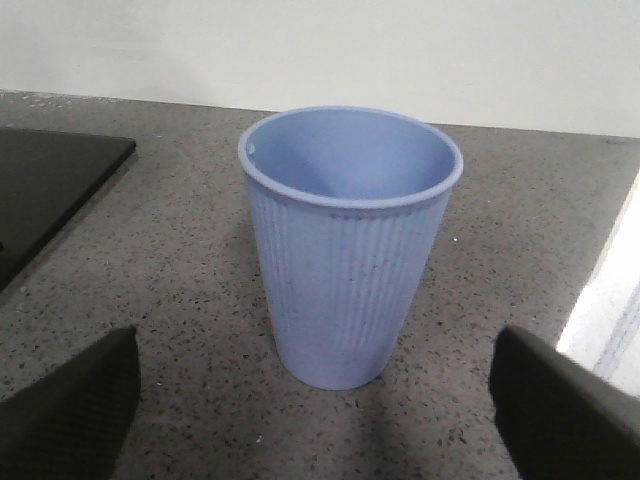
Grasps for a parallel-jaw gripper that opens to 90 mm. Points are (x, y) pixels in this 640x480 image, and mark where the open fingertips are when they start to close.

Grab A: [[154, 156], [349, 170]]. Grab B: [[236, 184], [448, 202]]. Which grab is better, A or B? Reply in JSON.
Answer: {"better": "B", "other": "finger_hits_object"}

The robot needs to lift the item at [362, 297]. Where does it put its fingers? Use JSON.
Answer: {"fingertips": [[227, 204], [455, 226]]}

